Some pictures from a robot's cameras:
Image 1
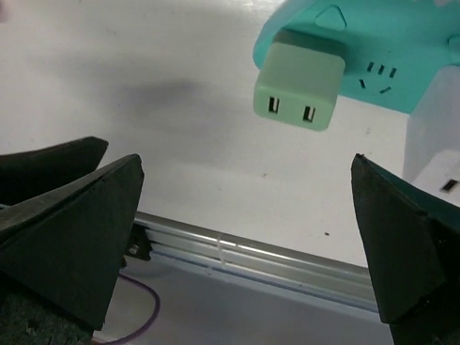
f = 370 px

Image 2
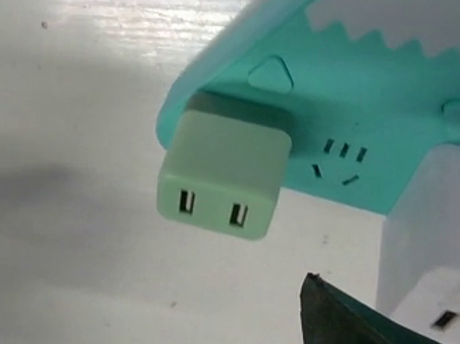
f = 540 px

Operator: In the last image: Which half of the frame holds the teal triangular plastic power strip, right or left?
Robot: Right
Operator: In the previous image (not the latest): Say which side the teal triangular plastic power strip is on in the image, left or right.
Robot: Right
